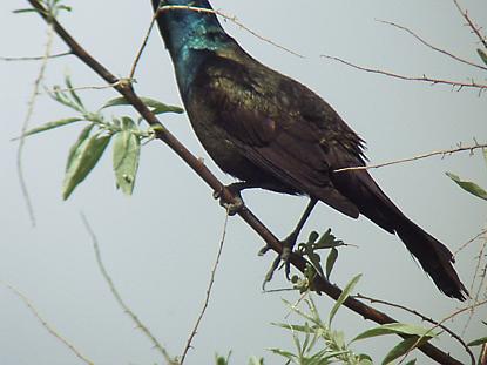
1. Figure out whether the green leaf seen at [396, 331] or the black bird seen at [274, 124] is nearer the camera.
the green leaf
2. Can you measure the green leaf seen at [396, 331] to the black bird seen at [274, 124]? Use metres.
0.207 m
